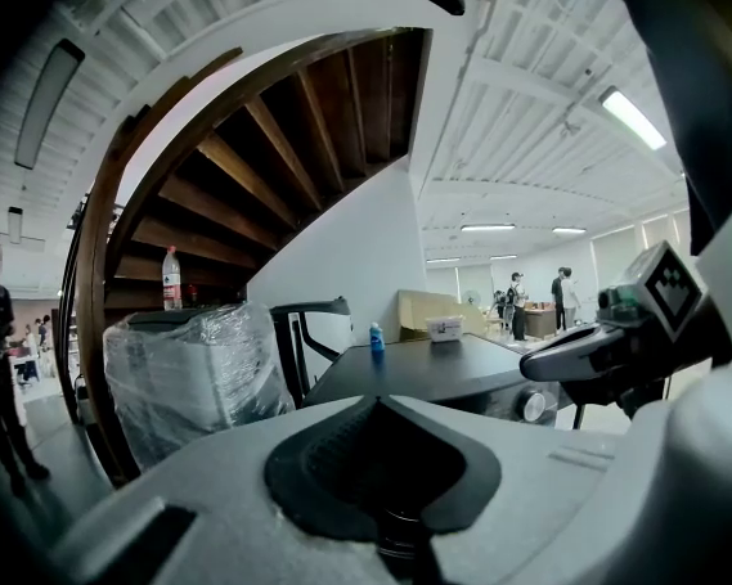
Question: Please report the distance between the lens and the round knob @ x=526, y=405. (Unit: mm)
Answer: 288 mm

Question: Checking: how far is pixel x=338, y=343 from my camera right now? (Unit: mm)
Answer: 1282 mm

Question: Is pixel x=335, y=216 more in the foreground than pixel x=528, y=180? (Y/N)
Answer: Y

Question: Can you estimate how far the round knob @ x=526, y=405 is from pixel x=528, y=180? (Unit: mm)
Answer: 3430 mm

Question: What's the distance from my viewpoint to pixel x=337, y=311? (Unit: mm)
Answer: 1337 mm

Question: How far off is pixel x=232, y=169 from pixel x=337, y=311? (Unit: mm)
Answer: 1075 mm

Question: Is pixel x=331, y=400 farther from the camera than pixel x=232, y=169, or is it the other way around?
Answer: pixel x=232, y=169

